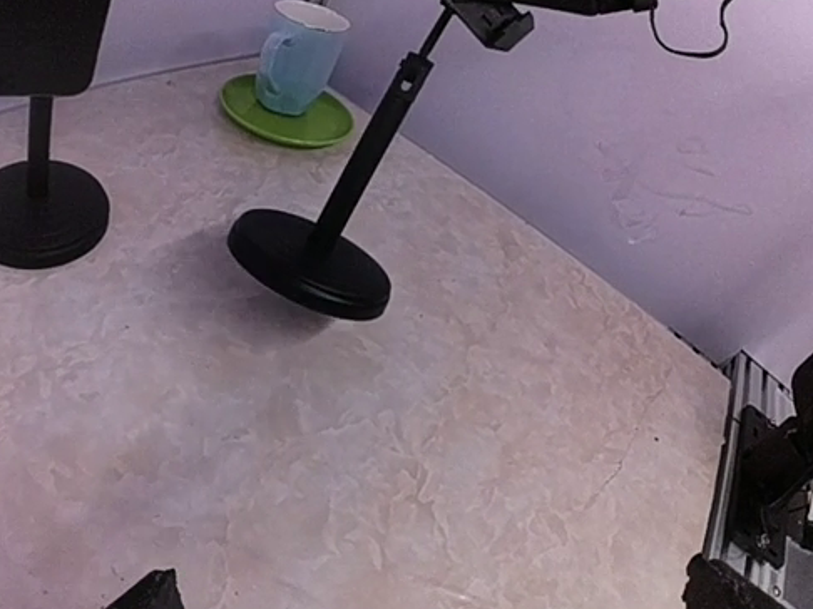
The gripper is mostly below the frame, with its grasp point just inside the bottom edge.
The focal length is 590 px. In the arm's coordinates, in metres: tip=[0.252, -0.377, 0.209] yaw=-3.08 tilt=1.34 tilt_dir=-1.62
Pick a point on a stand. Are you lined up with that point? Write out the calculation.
Stand: at (37, 213)
Spot straight below the gripper: below the picture
Gap right in the picture ~ -0.221 m
Gap up in the picture ~ 0.274 m
Picture right, in the arm's axes = (cos(yaw), sin(yaw)) = (cos(-3.08), sin(-3.08)) = (-0.998, -0.062)
Picture up, in the arm's axes = (-sin(yaw), cos(yaw)) = (0.062, -0.998)
Move = gap right * picture right + gap up * picture up = -0.221 * (-0.998, -0.062) + 0.274 * (0.062, -0.998) = (0.238, -0.260) m
Target = tip + move = (0.252, -0.377) + (0.238, -0.260) = (0.490, -0.637) m
Length of the move = sqrt(0.238**2 + (-0.260)**2) = 0.352 m
Lined up (within 0.02 m)? 0.352 >= 0.02, so no
